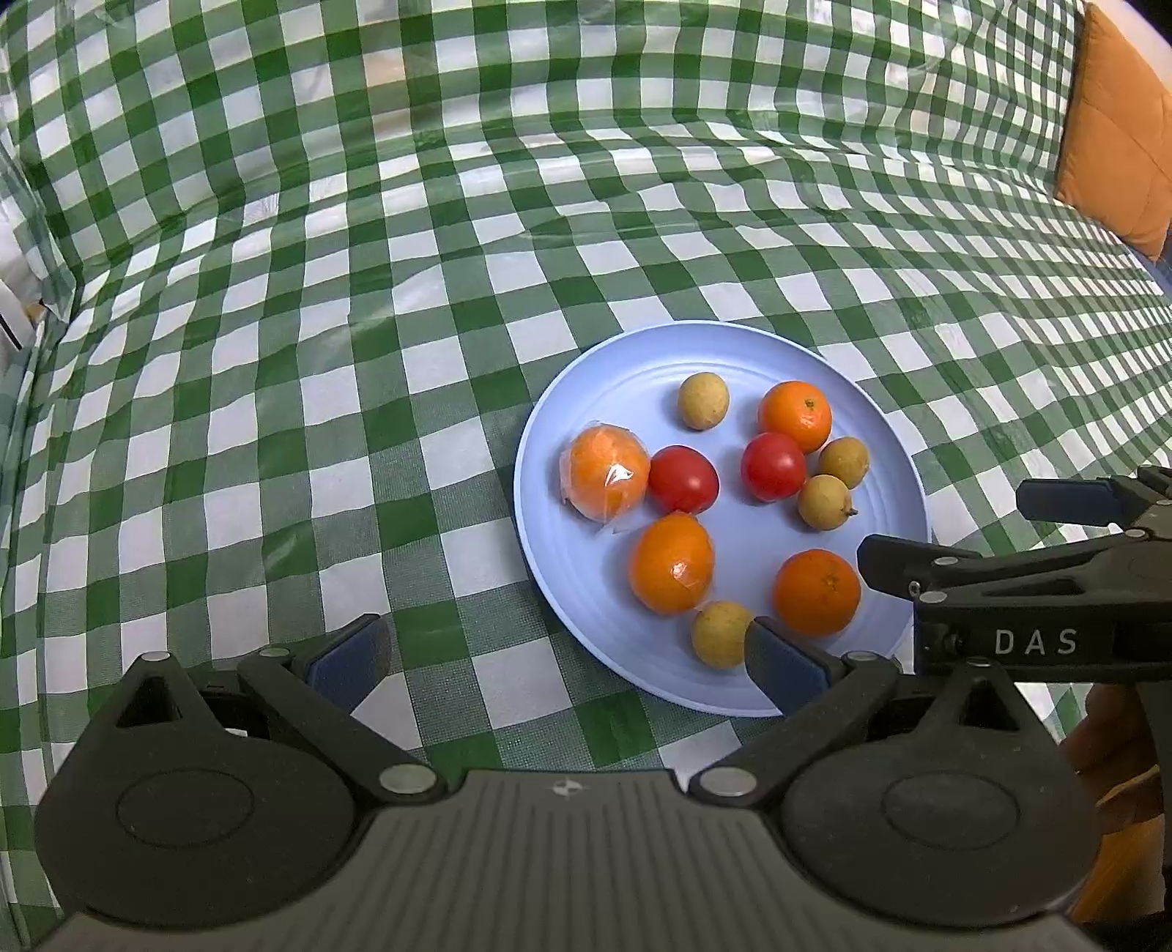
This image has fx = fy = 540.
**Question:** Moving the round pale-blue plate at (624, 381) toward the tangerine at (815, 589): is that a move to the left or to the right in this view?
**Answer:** right

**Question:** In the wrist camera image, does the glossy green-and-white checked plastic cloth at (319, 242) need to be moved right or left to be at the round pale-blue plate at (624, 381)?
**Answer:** right

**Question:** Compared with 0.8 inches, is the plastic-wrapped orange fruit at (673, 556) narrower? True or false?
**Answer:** false

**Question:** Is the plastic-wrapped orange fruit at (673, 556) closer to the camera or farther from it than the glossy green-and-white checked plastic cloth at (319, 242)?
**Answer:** closer

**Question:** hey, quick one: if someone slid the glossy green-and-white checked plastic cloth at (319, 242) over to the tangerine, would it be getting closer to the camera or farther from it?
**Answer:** closer

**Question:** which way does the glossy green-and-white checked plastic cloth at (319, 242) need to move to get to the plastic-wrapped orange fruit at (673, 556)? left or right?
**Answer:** right

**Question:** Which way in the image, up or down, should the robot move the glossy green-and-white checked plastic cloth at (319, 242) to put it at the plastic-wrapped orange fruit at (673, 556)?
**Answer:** down

